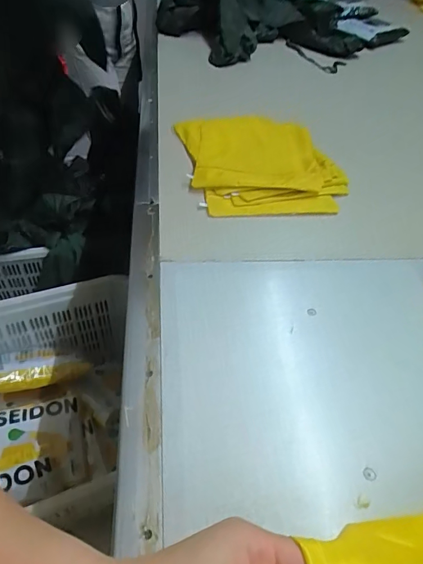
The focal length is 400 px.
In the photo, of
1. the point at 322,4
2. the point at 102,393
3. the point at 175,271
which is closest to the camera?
the point at 175,271

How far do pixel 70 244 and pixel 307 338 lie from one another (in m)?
0.911

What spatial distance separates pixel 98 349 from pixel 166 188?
2.404 ft

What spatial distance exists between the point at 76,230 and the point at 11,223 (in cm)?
20.2

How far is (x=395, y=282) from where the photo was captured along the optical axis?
0.693m

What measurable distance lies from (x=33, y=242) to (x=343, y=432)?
1.097m

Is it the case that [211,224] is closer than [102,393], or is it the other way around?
[211,224]

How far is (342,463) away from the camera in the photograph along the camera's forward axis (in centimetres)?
46.8

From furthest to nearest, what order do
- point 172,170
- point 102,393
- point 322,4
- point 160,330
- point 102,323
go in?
point 322,4
point 102,323
point 102,393
point 172,170
point 160,330

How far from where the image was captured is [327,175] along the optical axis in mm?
862

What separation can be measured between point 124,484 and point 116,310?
35.05 inches

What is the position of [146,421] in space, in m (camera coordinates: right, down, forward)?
(-0.079, 0.169, 0.485)

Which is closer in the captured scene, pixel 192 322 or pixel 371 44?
pixel 192 322

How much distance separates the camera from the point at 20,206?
150.9 cm

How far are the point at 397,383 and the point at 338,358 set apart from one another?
8.4 centimetres

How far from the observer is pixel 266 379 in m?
0.539

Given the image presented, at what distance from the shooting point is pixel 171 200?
812mm

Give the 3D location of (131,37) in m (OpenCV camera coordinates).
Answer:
(-0.314, -0.961, 1.577)

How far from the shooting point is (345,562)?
0.699 ft

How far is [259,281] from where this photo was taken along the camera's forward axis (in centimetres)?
66.4

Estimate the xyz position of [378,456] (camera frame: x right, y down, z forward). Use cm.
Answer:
(20.0, 20.9, 47.8)

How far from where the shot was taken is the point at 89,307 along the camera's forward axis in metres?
1.225

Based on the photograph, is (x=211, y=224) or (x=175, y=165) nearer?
(x=211, y=224)
